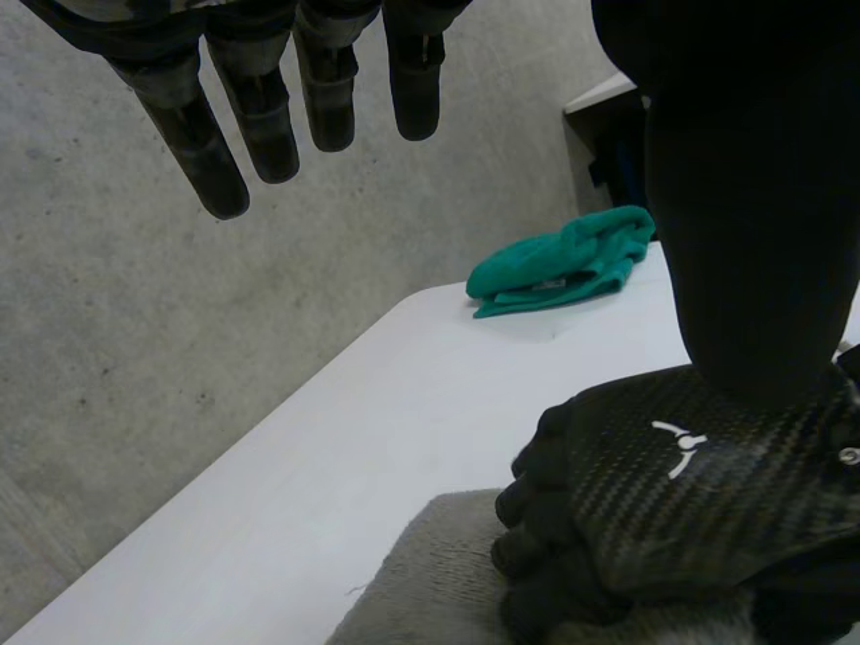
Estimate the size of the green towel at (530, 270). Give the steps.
Real size: about 24.6 cm
Edges: (467, 287), (648, 241)
Size in the image = sqrt((648 - 467)^2 + (287 - 241)^2) = 187 px
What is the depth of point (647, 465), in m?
0.181
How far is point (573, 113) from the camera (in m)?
1.686
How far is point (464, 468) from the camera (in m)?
0.440
